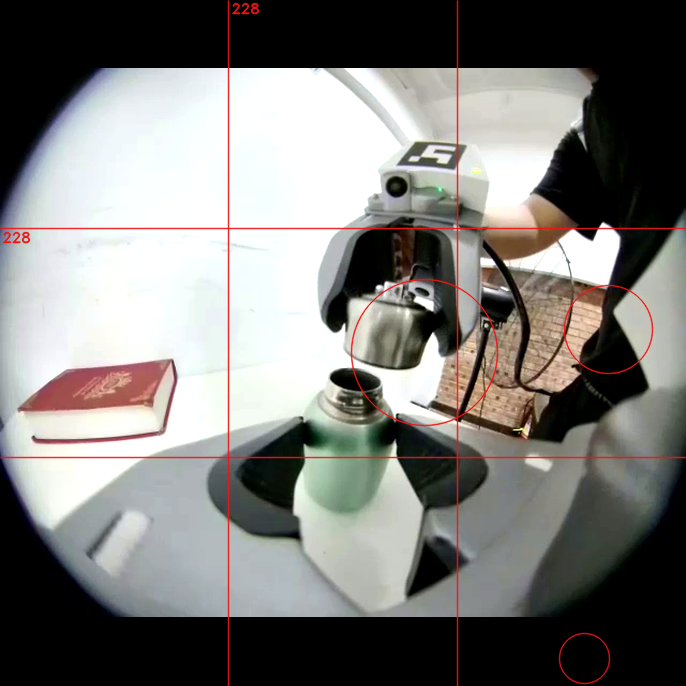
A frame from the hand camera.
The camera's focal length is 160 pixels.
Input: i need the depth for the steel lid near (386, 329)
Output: 7.0 cm
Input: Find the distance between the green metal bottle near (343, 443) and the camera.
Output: 7.6 cm
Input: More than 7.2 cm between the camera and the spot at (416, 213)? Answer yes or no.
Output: Yes
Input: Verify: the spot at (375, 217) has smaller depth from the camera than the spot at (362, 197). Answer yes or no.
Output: Yes
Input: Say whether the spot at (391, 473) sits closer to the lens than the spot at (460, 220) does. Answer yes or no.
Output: No
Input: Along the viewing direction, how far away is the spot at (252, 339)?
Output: 36.7 cm
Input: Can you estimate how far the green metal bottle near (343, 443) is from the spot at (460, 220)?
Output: 16.4 cm
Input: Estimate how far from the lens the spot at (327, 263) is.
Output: 10.5 cm
